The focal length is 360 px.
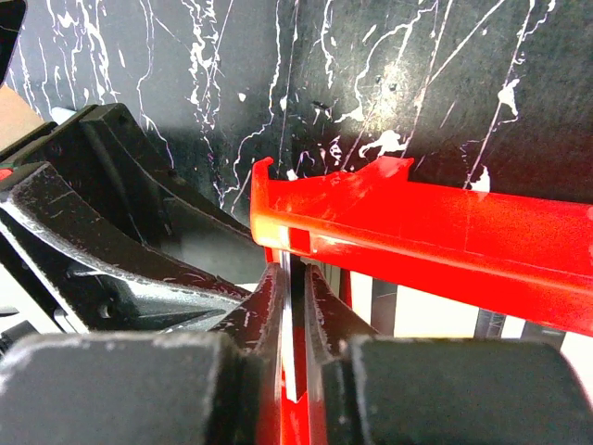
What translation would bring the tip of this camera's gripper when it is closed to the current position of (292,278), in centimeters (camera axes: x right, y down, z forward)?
(-0.1, 0.0, -1.4)

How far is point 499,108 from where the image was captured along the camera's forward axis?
0.127 metres

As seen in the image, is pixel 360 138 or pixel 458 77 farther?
pixel 360 138

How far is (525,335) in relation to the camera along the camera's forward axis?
0.151 meters

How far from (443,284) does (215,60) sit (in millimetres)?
166

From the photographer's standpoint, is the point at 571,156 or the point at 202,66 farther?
the point at 202,66

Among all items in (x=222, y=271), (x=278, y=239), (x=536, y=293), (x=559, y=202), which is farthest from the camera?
(x=222, y=271)

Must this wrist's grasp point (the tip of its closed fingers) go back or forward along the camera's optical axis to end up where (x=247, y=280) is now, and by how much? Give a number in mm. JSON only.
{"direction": "forward", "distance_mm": 49}

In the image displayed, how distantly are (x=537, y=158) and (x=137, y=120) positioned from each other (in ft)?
0.768

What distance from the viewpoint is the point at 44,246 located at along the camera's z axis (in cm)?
12.1

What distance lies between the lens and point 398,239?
89 mm

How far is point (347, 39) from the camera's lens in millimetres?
148

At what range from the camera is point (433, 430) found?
0.030m

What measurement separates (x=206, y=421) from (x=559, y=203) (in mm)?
137

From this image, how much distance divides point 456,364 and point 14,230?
0.425 feet

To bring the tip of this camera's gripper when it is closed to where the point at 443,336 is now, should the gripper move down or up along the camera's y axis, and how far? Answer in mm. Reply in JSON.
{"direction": "down", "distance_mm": 34}

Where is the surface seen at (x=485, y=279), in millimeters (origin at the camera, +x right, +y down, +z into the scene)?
(40, 11, 78)

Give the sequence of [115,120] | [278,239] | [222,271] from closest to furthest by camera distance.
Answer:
[278,239], [115,120], [222,271]

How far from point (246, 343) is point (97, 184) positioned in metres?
0.123

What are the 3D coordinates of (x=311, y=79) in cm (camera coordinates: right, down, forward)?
(0.5, -6.7, 16.4)

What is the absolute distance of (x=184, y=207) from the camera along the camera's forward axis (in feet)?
0.562

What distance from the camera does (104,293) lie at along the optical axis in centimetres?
14.6

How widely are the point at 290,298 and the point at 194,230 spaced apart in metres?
0.070

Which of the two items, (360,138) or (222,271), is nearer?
(360,138)

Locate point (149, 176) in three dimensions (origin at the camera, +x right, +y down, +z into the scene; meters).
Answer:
(-0.068, -0.023, 0.163)

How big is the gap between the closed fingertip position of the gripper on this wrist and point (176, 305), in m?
0.052

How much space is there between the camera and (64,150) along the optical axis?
0.142 m
